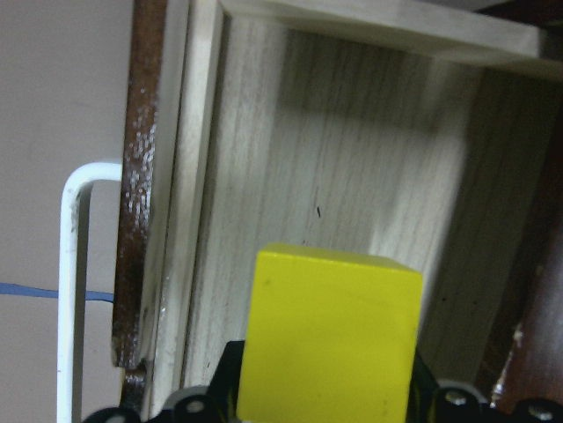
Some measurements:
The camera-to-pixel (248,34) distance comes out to seven inches.
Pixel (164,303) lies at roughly seven inches from the camera.
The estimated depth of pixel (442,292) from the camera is nine inches.
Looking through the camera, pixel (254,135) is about eight inches away.
